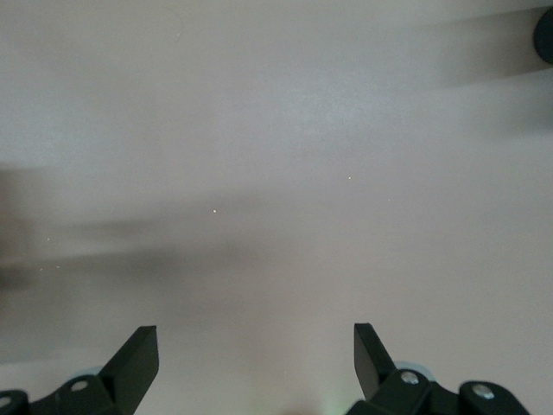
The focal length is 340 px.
Relative to the camera, is the point at (388, 35) nearer than the point at (138, 319)? Answer in JSON. Answer: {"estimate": true}
Kindly provide the distance between the point at (419, 31) and the point at (289, 202). Report lengths in cm. Answer in JSON. Answer: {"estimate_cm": 35.6}
depth of the point at (91, 192)
Report lengths in cm. Answer in JSON. Answer: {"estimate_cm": 59.7}
Estimate the distance between the camera and the point at (47, 81). Report lengths in cm. Answer in JSON. Answer: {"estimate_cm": 56.3}
Compute the depth of the point at (289, 202) in camera coordinates. Report lengths in cm. Answer in JSON. Answer: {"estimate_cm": 59.8}
What distance separates the point at (47, 81) from the point at (138, 319)? Report lengths in cm. Answer in JSON. Answer: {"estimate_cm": 45.3}
Say which is nearer to the lens: the point at (419, 31) or the point at (532, 366). Answer in JSON. Answer: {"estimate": "point at (419, 31)"}
I'm wondering how far the point at (91, 192) is from the point at (532, 366). Report lengths in cm. Answer in JSON. Answer: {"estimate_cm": 90.4}
